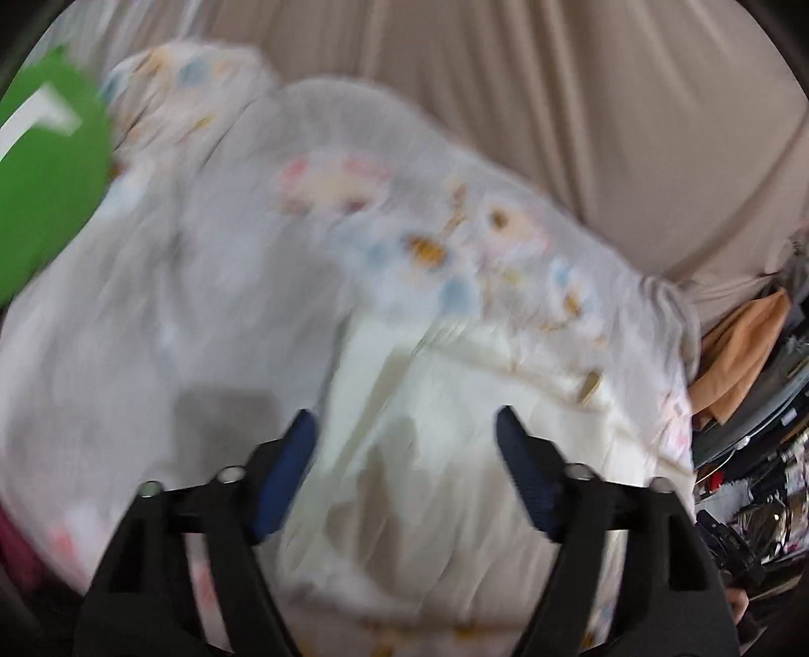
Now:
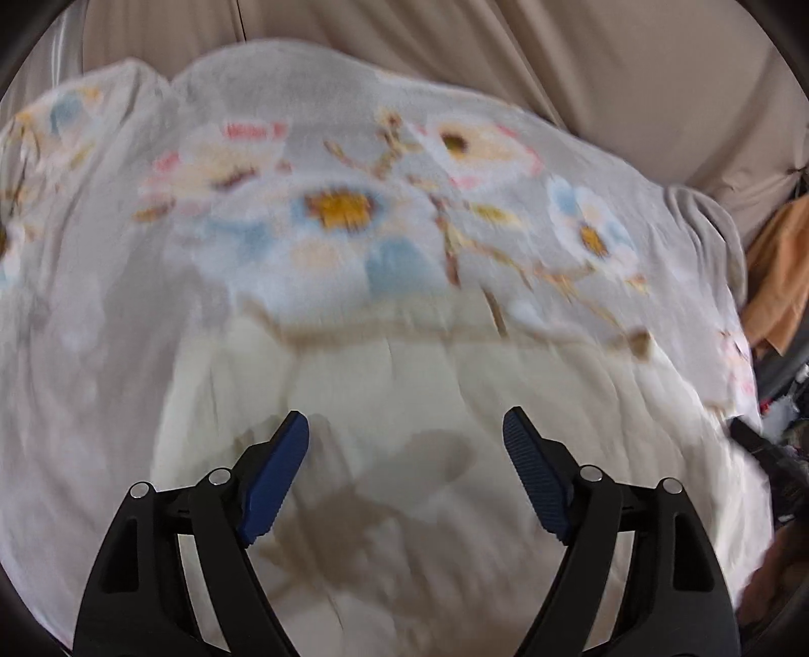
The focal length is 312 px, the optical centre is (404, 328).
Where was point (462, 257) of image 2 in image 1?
[491, 302]
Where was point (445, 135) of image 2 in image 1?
[492, 214]
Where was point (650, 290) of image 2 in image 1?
[607, 350]
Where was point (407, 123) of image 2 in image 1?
[468, 195]
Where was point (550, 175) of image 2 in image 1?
[555, 255]
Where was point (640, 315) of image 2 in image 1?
[595, 363]
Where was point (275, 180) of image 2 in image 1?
[383, 216]
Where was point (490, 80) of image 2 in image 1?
[531, 170]
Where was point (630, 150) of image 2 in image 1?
[622, 242]
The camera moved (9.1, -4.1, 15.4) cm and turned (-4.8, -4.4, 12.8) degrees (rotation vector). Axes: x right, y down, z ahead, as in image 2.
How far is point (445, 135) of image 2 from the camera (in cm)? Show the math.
In image 1: (492, 214)
Lens distortion: too large to triangulate
Depth by eye ≈ 33.8 cm
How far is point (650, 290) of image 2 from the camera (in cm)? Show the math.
In image 1: (607, 350)
Lens distortion: too large to triangulate
Depth by eye ≈ 33.0 cm
